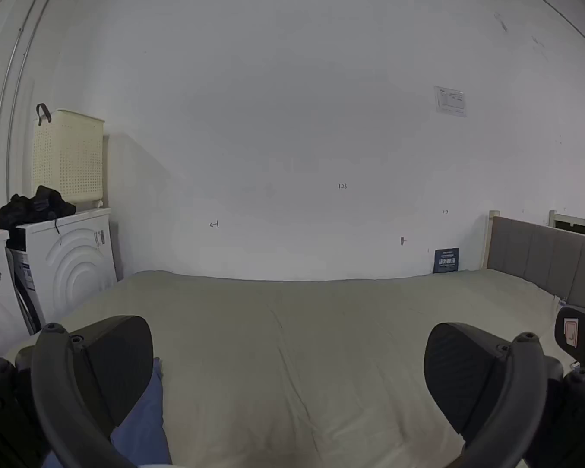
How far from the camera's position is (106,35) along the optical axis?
3.131 ft

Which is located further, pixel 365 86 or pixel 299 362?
pixel 365 86

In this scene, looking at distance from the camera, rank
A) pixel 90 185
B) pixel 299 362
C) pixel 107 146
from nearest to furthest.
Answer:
pixel 299 362, pixel 90 185, pixel 107 146

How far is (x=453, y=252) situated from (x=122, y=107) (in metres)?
2.115

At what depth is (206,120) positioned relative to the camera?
1097 mm

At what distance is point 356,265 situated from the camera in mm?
1233

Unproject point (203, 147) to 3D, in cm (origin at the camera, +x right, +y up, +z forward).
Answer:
(-44.9, 42.8, 112.4)

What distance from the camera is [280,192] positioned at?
1166mm

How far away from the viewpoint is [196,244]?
1217 mm

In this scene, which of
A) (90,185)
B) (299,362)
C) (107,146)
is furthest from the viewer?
(107,146)

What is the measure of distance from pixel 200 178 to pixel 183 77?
0.582 meters

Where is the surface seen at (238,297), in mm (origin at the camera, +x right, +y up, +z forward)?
(-224, -268, 994)

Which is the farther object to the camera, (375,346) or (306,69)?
(306,69)

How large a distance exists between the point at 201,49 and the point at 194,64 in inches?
3.93

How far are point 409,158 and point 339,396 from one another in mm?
1111

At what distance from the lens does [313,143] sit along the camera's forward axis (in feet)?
3.676

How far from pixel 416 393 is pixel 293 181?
0.985m

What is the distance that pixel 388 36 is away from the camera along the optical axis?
0.986 meters

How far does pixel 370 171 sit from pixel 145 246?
4.191 feet

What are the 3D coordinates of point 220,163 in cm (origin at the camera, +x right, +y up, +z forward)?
(-35.7, 34.4, 113.9)

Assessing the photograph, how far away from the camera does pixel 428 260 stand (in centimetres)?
123.5

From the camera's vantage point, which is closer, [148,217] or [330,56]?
[330,56]

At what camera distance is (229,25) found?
3.229 ft
